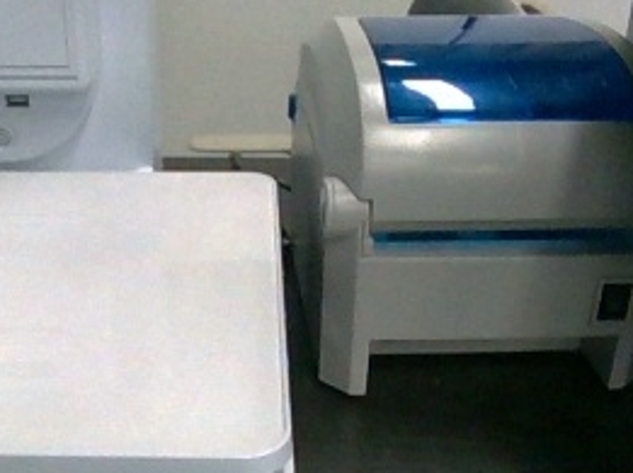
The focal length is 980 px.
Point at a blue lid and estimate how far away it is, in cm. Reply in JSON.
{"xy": [481, 69], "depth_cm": 48.4}
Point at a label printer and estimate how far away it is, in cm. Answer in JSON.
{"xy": [481, 166], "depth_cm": 46.8}
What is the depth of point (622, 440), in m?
0.500
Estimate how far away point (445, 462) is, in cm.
48.7
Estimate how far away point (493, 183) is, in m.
0.471
